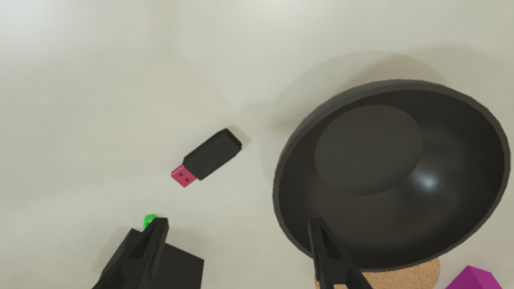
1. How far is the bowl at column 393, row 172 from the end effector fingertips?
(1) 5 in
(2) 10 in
1
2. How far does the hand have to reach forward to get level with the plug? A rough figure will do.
2 in
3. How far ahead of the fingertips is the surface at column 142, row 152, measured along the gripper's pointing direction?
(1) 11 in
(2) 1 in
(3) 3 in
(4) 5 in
3
